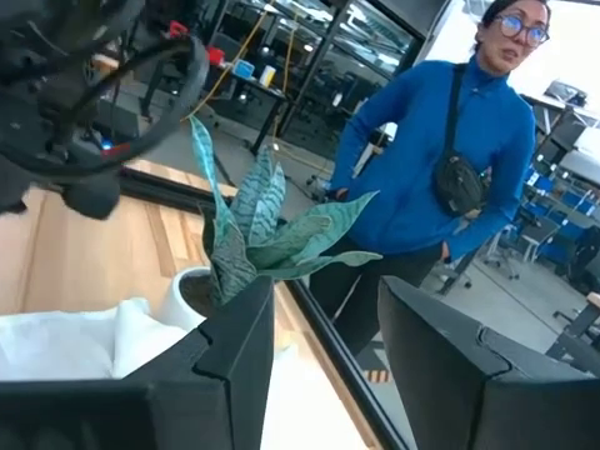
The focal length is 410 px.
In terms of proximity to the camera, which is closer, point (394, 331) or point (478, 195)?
point (394, 331)

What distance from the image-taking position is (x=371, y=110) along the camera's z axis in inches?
49.25

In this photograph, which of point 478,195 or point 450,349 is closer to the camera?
point 450,349

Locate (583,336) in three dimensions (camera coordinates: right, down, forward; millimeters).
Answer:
(1756, 694, 2503)

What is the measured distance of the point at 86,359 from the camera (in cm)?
34.6

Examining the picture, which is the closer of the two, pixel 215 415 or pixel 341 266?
pixel 215 415

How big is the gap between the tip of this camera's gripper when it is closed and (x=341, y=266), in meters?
1.230

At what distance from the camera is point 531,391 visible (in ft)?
0.173

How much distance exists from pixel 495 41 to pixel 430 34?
417.0cm

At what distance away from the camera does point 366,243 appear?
48.35 inches

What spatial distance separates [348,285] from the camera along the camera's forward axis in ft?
4.452

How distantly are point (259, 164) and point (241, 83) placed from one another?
3745 millimetres

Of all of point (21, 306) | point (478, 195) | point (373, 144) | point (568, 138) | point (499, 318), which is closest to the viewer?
point (21, 306)

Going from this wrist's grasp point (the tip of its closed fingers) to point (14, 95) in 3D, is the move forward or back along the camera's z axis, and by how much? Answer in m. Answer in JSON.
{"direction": "forward", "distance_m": 0.087}

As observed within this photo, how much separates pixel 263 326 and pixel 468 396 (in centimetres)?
3.8

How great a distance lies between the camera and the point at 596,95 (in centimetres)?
432.7

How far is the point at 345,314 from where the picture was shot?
1388mm

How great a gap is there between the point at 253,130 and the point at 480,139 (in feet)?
11.539

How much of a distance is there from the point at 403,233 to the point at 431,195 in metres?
0.134

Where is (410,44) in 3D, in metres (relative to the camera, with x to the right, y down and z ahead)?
(1.272, -2.078, 4.649)

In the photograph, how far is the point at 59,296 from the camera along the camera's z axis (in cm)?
39.8

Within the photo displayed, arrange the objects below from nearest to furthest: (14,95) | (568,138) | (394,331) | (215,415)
(215,415)
(394,331)
(14,95)
(568,138)

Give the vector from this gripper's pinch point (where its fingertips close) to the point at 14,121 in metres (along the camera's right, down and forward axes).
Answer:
(-0.144, -0.066, 0.079)

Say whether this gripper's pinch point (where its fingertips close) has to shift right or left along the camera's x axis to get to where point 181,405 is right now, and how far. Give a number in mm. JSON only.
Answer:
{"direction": "left", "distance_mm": 21}

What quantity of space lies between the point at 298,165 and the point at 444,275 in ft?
6.698

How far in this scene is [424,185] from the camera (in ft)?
3.712

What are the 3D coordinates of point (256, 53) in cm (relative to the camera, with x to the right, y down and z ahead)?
(-43.6, -173.8, 409.0)
